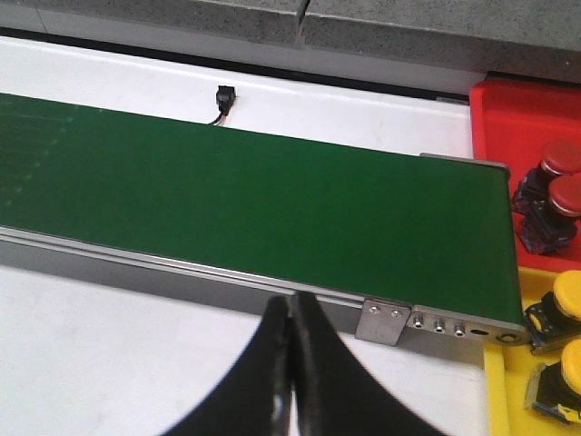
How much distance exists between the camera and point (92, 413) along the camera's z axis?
13.28 inches

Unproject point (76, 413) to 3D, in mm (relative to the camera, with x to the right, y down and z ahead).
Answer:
(-163, 154, 337)

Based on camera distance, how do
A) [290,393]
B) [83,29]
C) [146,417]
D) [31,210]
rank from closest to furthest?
[290,393] → [146,417] → [31,210] → [83,29]

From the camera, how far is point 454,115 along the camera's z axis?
537 millimetres

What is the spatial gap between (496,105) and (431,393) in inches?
13.62

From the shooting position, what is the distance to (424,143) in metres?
0.509

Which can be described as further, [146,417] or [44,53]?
[44,53]

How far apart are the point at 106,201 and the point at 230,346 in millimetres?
157

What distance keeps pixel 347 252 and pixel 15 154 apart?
304 millimetres

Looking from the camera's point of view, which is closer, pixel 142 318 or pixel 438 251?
pixel 438 251

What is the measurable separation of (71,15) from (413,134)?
467mm

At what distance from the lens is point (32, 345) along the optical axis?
368mm

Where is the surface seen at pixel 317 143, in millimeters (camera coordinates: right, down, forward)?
(22, -59, 407)

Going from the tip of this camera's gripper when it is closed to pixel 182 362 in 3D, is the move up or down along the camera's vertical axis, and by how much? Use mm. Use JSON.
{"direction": "down", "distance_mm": 92}

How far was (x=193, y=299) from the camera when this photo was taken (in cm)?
38.6

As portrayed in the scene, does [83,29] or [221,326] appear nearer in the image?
[221,326]

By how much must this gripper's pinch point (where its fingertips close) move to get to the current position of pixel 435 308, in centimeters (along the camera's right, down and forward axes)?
(9.8, 3.8, 19.4)

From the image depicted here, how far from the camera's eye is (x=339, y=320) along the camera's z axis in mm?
358

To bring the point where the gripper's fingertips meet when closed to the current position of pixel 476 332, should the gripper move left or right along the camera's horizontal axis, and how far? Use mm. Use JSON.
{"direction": "right", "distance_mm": 127}

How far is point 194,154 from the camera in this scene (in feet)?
1.310

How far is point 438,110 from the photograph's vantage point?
0.543 m

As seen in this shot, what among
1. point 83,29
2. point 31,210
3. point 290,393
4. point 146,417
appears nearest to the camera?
point 290,393

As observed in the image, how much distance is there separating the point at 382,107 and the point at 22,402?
0.464m

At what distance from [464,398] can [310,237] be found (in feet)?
0.557

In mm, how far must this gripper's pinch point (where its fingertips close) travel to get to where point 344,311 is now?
229

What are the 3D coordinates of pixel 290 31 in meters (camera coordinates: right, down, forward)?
(-0.004, -0.204, 0.515)

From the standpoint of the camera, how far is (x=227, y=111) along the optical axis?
0.537 metres
